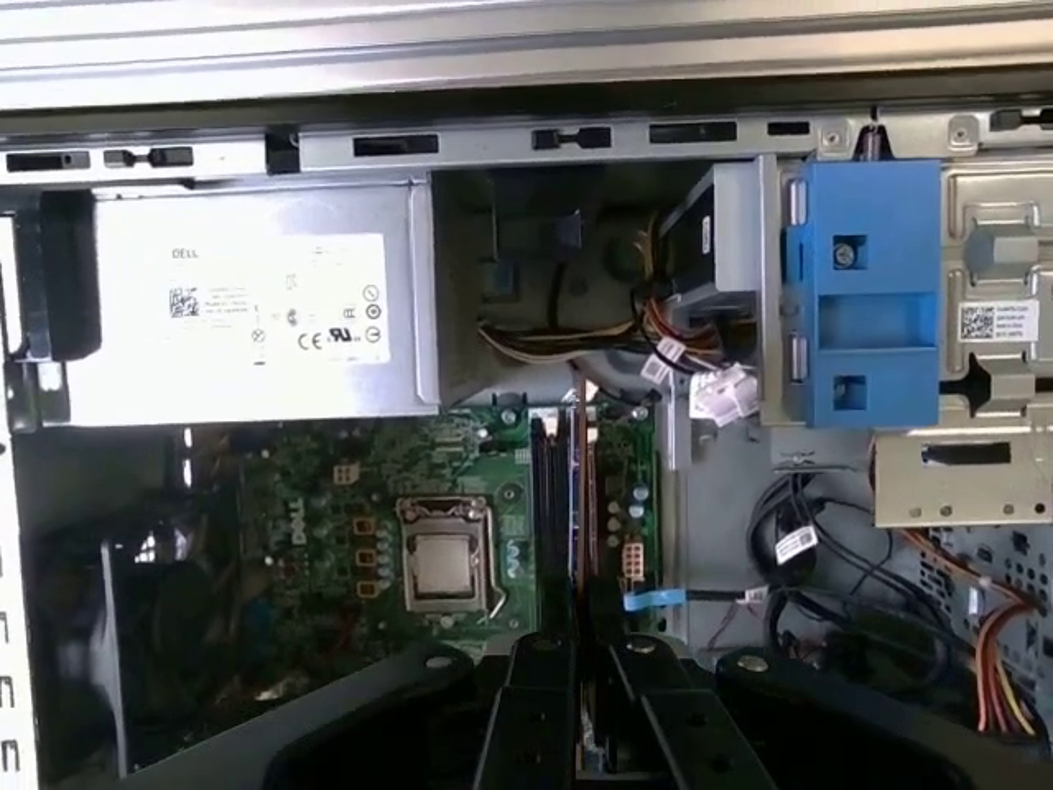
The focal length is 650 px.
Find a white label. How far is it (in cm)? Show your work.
Position in the image: (802, 539)
Endpoints: (776, 554), (815, 533)
Size in the image = √((815 − 776)² + (554 − 533)²) = 44 px
Actual size ≈ 2.3 cm
Depth = focal length × actual size / size in the image = 650 × 2.3 / 44 = 34.0 cm
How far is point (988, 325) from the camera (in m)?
0.206
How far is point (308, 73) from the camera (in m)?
0.196
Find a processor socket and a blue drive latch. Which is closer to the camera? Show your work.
Processor socket: at (448, 530), depth ≈ 36.2 cm
Blue drive latch: at (864, 275), depth ≈ 19.8 cm
Depths: 19.8 < 36.2
Closer to the camera: blue drive latch
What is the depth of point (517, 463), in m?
0.363
